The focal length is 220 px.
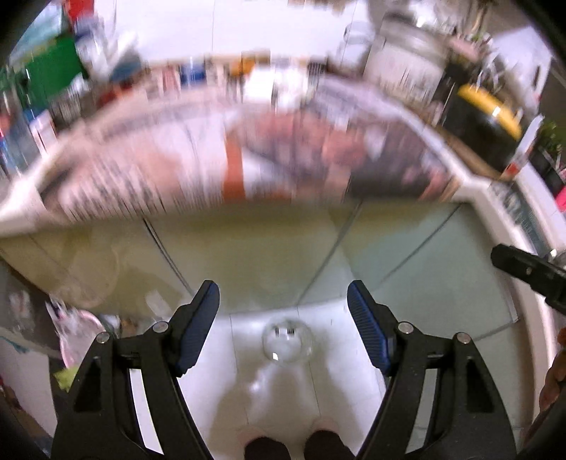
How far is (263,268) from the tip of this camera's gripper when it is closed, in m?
0.351

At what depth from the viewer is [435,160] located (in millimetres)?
326

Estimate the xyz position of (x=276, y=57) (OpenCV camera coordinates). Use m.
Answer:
(-0.024, -0.552, 0.543)

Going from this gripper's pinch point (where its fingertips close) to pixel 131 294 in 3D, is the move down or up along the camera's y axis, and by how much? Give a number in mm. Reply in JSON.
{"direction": "down", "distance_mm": 155}

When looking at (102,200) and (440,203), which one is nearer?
(102,200)

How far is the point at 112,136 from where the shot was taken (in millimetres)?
251

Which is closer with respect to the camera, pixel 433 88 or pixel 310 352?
pixel 433 88

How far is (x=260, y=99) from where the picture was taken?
34.4 centimetres

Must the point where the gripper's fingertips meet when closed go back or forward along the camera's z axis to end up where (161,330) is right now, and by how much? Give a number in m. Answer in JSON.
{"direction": "back", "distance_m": 0.065}

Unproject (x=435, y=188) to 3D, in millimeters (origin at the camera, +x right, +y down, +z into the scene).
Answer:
(258, -68, 299)

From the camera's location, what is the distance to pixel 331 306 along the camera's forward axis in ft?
3.006

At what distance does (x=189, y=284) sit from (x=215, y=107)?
0.397 metres

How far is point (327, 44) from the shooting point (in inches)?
20.58

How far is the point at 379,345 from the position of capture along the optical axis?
0.068 metres

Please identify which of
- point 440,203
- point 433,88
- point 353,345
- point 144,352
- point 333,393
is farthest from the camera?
point 353,345

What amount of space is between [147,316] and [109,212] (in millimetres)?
711

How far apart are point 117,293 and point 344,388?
90.0 cm

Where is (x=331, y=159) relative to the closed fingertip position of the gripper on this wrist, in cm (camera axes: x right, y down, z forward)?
(6.0, -12.1, 12.8)

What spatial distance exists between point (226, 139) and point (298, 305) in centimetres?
75.8

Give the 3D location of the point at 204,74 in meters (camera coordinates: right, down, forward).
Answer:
(-0.183, -0.356, 0.386)

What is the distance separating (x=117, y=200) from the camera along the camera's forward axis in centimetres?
20.0

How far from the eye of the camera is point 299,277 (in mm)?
571

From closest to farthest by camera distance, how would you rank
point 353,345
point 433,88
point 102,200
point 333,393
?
point 102,200 → point 433,88 → point 333,393 → point 353,345

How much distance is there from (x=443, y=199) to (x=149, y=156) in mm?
489

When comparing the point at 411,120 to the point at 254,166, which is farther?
the point at 411,120

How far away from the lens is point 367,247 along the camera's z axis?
1.624ft

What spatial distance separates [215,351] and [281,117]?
0.833 metres
